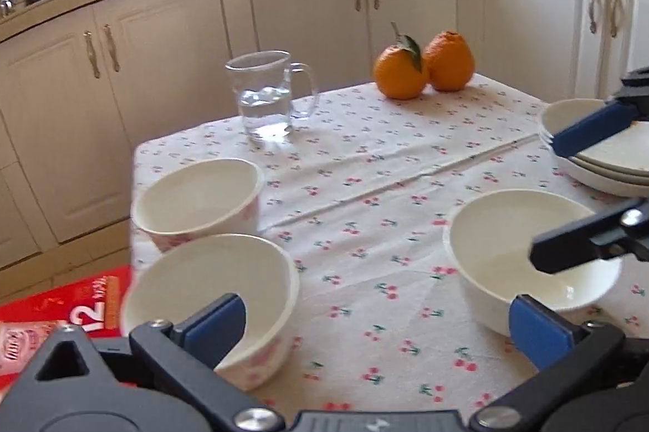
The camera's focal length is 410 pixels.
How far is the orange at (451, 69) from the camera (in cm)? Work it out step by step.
Real size ≈ 9.0 cm
Edge pixels: (438, 34), (459, 90)
Apparent size = √((459 - 438)² + (90 - 34)²) = 60 px
Distance = focal length · real size / apparent size = 410 · 9.0 / 60 = 61.5 cm
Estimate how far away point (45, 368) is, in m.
0.060
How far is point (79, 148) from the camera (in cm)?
98.8
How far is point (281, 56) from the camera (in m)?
0.492
